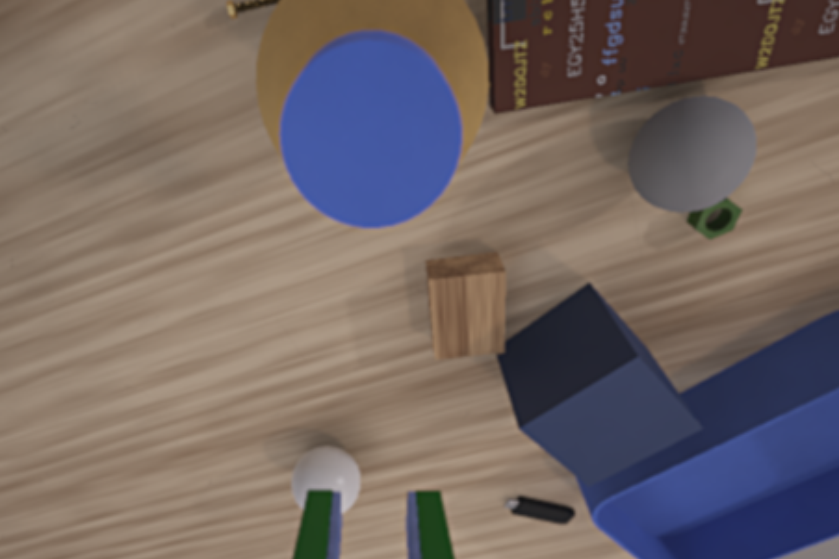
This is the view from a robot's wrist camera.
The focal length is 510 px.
Does the TCP fall short of the bolt at x=251, y=4 after 25 centimetres along its heading? Return a boolean.
Answer:
false
Operator check: the ball at x=693, y=155 left or right of TCP?
Answer:
right
Q: how far are the fingertips from the cube at x=591, y=389? Round it. Don't use digits.
Answer:
eleven centimetres
